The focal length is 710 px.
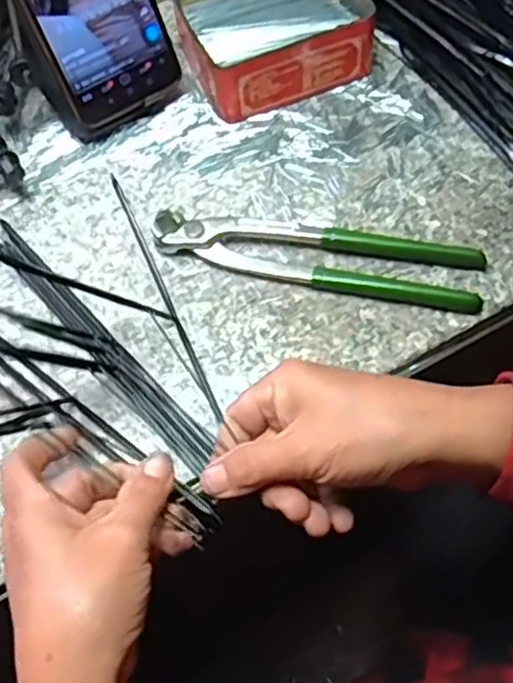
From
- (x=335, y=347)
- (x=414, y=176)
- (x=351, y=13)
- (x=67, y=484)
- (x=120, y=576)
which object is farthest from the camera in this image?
(x=351, y=13)

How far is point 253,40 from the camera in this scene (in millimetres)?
524

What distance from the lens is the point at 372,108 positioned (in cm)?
50.0

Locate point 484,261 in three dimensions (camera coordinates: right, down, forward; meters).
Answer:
(0.140, -0.049, 0.431)

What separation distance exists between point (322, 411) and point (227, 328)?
0.385 ft

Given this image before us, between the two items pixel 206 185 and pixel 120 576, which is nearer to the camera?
pixel 120 576

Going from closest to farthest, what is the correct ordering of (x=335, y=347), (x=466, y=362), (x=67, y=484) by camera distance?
(x=67, y=484) < (x=335, y=347) < (x=466, y=362)

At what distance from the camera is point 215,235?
0.440m

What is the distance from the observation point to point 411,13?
0.522 m

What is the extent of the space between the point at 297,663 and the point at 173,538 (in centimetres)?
28.5

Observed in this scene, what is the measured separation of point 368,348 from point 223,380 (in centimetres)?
8.7

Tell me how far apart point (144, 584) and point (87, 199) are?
27.1 centimetres

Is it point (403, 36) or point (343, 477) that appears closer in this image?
point (343, 477)

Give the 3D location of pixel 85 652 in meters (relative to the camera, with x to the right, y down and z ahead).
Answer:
(-0.066, 0.121, 0.280)

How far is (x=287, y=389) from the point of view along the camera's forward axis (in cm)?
34.1

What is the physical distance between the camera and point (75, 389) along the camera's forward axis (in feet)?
1.361

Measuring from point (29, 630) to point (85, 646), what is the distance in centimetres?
2.6

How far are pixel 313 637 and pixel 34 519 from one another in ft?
1.130

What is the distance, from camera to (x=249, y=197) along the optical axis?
471 millimetres

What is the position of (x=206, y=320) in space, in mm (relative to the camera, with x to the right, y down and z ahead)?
(-30, -13, 429)

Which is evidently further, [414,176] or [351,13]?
[351,13]

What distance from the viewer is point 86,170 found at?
48.9 centimetres

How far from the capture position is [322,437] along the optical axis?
1.058 feet
